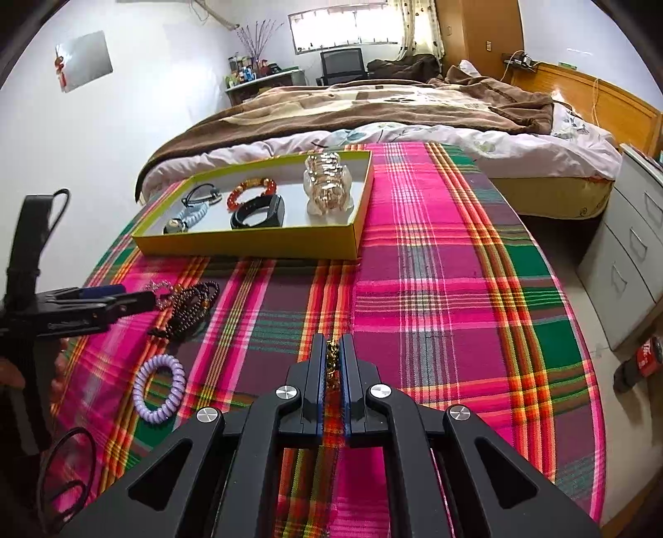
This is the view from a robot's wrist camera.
Straight-line distance, the surface at (413, 286) to the surface at (327, 74): 2777 mm.
The Euclidean distance from the surface at (440, 406) to the surface at (249, 217) measures 247 mm.
The range from the camera to the surface at (514, 399) is 103 mm.
The surface at (327, 74) has a depth from the camera of 2000 mm.
The camera is separated from the surface at (235, 423) by 63 mm.
Measured from the camera, the surface at (249, 217) is 263 mm away.
Of the two, the surface at (444, 159) and the surface at (413, 286), the farther is the surface at (444, 159).
